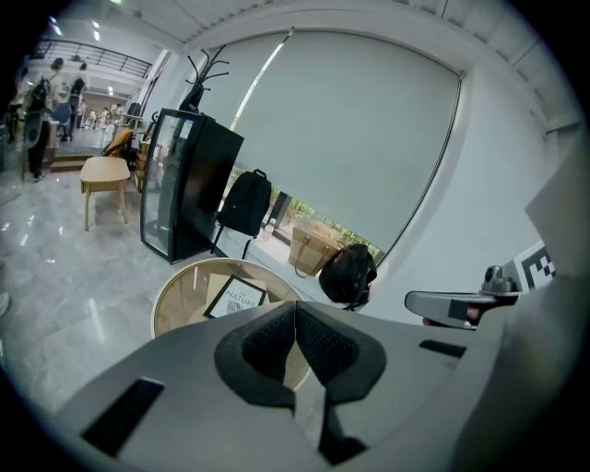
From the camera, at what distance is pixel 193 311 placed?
44.5 cm

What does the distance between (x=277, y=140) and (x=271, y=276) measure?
42.64 inches

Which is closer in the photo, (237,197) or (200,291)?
(200,291)

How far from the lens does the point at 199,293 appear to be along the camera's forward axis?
49.2 cm

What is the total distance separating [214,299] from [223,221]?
0.760 metres

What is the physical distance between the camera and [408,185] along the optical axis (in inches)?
31.01

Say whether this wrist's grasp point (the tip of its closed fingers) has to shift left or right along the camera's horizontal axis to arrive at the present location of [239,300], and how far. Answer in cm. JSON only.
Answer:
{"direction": "left", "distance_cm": 20.4}

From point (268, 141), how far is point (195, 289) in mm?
1225

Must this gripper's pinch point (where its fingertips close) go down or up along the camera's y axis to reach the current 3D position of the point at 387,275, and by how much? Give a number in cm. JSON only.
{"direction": "down", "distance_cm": 21.6}

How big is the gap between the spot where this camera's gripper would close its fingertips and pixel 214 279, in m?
0.499

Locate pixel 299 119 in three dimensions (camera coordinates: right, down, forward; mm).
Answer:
(37, -952, 967)

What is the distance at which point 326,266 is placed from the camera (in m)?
0.892

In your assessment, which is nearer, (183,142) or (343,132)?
(183,142)

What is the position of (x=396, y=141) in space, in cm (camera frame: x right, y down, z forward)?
(72.9, -66.0, 75.5)

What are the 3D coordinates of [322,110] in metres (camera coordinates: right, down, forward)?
(0.220, -0.993, 0.891)

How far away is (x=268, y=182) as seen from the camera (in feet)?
3.594

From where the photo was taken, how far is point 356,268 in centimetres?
70.6

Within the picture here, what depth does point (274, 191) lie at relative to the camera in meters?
1.194

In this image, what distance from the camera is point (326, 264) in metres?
0.925

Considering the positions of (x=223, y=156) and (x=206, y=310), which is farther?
(x=223, y=156)

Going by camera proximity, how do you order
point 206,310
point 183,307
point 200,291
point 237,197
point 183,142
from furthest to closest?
1. point 237,197
2. point 183,142
3. point 200,291
4. point 183,307
5. point 206,310

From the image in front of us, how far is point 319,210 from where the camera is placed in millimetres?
1047

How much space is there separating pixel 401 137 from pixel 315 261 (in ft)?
3.611

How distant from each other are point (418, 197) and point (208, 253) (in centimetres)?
183.9

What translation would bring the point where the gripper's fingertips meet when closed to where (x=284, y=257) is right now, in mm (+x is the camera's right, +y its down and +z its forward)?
(-89, 135, 974)

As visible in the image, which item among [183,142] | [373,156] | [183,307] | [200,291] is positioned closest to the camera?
[183,307]

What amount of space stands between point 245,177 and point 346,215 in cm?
83.7
